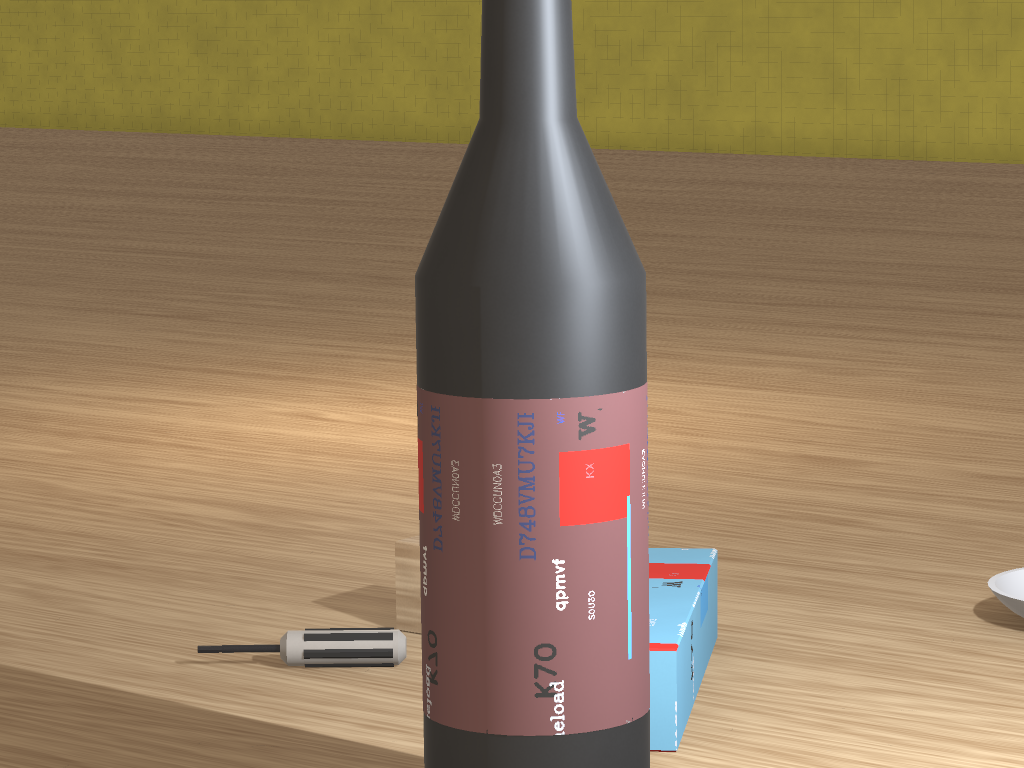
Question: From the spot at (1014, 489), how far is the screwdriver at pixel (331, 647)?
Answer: Approx. 513 mm.

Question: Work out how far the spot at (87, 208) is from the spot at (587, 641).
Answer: Approx. 2468 mm.

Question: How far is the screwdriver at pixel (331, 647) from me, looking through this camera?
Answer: Approx. 1264 mm.

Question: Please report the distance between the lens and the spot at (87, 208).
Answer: Approx. 3405 mm.

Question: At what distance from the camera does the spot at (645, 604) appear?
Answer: Approx. 1025 mm.

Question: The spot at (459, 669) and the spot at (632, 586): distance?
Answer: Approx. 63 mm.

